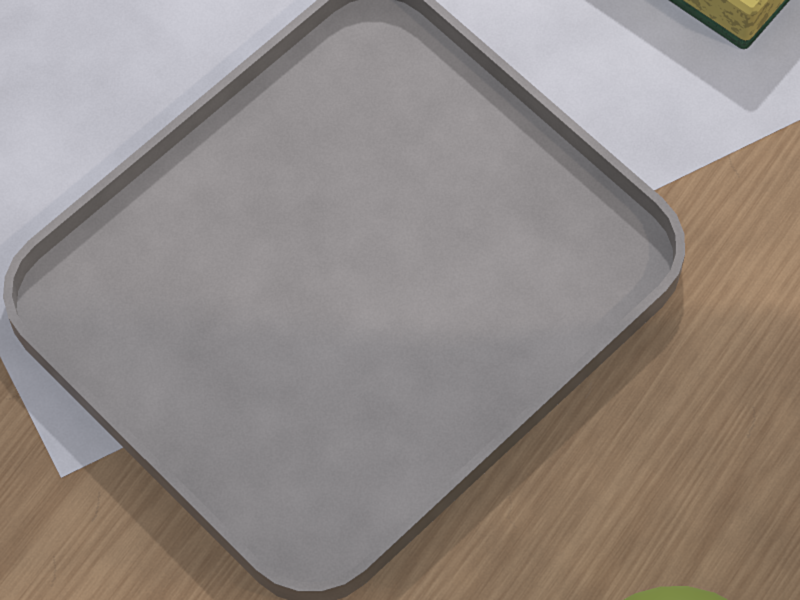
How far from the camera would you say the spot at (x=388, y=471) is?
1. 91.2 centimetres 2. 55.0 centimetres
1.
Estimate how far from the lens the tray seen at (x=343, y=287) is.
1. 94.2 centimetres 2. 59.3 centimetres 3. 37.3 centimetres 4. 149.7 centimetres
1.
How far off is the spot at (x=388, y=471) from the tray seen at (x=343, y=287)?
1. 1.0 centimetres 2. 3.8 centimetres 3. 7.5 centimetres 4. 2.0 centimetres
3.
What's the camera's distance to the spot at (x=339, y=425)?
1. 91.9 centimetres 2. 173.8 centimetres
1.
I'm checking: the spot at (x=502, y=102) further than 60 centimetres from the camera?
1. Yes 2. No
1.
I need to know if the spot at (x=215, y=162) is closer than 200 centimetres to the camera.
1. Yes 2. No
1.
